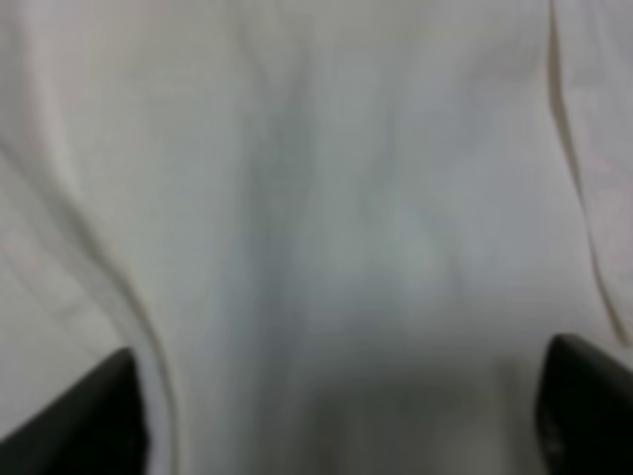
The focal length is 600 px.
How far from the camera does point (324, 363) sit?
13.5 cm

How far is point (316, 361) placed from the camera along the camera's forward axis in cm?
13.4
